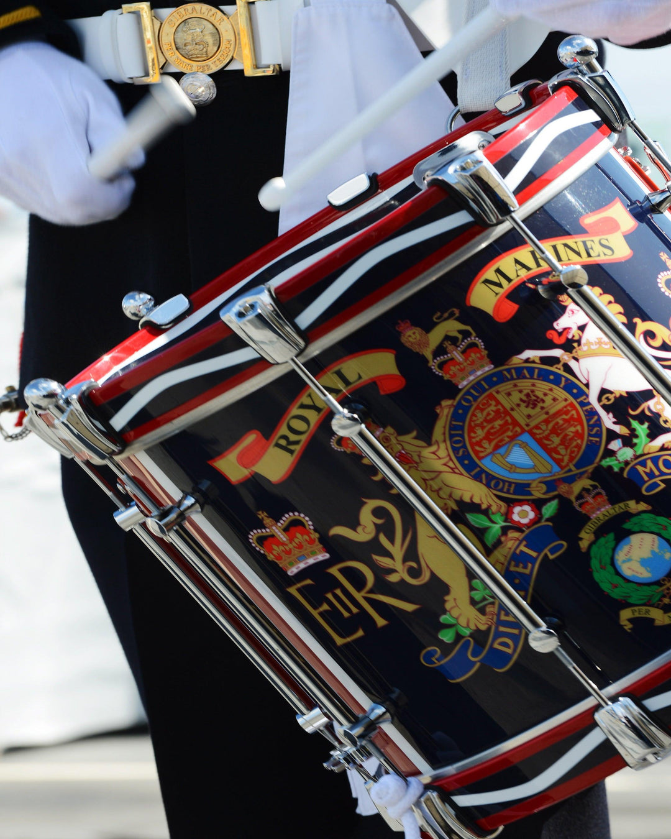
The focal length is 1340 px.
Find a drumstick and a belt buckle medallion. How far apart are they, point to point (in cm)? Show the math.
Drumstick: at (387, 107), depth ≈ 80.9 cm
Belt buckle medallion: at (198, 38), depth ≈ 97.5 cm
Gap in the image plane ≈ 15.7 cm
Depth gap = 97.5 - 80.9 = 16.6 cm
Straight-line distance = sqrt(gap in the image plane^2 + depth gap^2) = sqrt(15.7^2 + 16.6^2) = 22.8 cm
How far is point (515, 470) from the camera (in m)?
0.774
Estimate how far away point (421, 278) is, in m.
0.749
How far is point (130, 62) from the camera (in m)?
0.991
